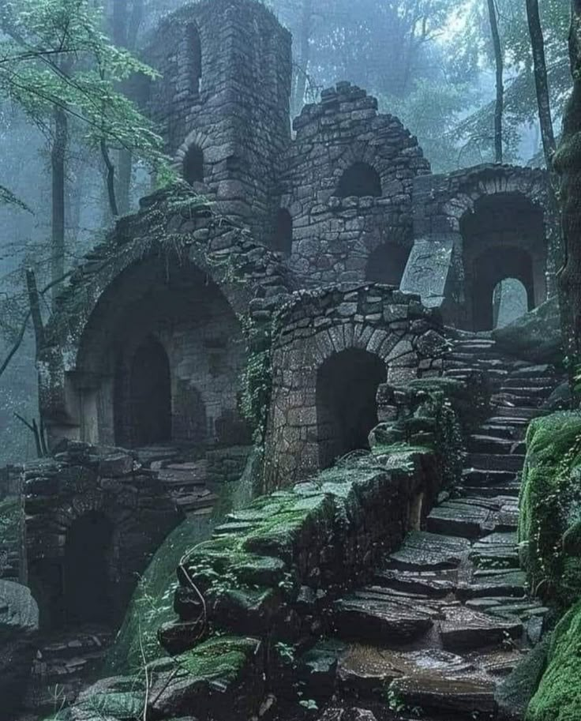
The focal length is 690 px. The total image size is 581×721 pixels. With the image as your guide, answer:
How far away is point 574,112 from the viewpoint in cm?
557

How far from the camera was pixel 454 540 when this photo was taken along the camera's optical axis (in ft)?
16.7

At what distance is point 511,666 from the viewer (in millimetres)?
3127

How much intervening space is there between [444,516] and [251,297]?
6443 mm

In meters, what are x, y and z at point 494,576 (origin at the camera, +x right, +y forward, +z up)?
(1.24, 4.19, -1.32)

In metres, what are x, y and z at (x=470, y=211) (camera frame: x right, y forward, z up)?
(3.67, 14.00, 3.04)

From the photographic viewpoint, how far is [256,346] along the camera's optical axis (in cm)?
951

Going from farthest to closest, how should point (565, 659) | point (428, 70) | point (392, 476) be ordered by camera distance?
point (428, 70) → point (392, 476) → point (565, 659)

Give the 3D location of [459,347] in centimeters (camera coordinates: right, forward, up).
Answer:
(250, 1016, 20)

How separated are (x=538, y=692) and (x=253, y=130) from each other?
51.3 ft

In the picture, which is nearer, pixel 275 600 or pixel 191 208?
pixel 275 600

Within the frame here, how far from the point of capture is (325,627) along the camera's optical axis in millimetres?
3713

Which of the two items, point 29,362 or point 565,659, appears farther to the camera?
point 29,362

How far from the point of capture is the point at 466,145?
20844 mm

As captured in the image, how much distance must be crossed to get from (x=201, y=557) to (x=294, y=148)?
14476mm

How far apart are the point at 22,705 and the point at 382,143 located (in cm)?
1247

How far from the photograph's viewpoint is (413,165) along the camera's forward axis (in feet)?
48.6

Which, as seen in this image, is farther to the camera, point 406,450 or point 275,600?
point 406,450

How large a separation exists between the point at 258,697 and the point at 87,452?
8011 mm

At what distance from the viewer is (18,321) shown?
15.7 metres

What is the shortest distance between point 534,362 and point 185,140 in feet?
35.5

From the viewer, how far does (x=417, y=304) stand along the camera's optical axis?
791cm

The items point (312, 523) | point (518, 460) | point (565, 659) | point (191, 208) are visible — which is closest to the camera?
point (565, 659)
